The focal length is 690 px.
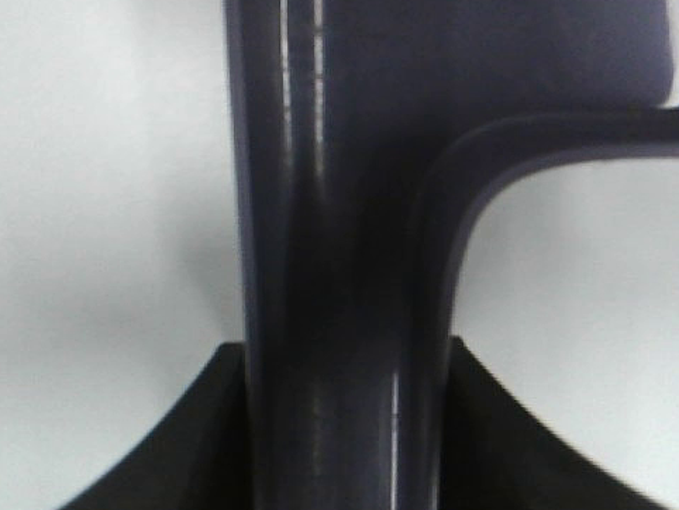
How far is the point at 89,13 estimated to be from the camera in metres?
0.117

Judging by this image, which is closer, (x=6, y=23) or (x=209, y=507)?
(x=209, y=507)

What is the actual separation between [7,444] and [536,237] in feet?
0.374

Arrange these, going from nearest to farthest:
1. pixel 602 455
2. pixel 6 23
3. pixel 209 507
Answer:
pixel 209 507
pixel 6 23
pixel 602 455

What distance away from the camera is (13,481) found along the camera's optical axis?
0.148m

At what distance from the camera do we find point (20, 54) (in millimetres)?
119

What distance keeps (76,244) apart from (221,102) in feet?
0.127

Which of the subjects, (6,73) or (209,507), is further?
(6,73)

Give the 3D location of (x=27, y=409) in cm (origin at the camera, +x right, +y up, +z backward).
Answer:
(-6.3, -3.1, -14.2)

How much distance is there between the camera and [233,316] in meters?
0.138

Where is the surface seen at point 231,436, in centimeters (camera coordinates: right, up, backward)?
(-1.5, -2.6, -10.1)

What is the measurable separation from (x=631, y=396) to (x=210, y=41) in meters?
0.109

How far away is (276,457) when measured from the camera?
11.9 centimetres

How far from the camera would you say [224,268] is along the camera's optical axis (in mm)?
134

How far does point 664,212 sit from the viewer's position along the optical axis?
13.3 centimetres

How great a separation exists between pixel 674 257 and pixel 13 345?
0.129 meters

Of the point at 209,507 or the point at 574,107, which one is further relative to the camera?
the point at 574,107

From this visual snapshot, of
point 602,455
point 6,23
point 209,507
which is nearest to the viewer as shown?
point 209,507

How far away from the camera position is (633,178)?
0.429ft

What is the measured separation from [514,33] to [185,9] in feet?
0.183

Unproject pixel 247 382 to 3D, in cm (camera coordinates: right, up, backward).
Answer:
(-1.4, -2.0, -11.0)

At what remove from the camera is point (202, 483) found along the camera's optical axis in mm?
83

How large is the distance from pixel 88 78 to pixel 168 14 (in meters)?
0.018
